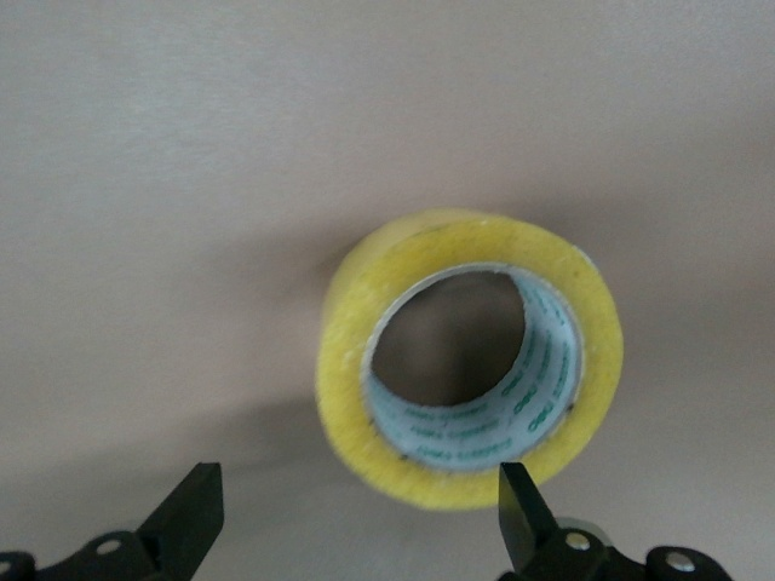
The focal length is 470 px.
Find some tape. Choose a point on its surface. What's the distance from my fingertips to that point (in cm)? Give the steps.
Where the fingertips would meet: at (361, 473), depth ≈ 16.4 cm
Tape: at (431, 456), depth ≈ 17.3 cm
Ahead = object depth - fingertip depth = 17.3 - 16.4 = 0.9 cm
Right of the fingertips ≈ 2.5 cm
Down from the fingertips ≈ -0.3 cm
Distance = sqrt(ahead^2 + right^2 + down^2) = sqrt(0.9^2 + 2.5^2 + (-0.3)^2) = 2.7 cm
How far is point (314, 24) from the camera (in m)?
0.17
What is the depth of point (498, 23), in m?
0.18
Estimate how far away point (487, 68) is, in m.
0.18
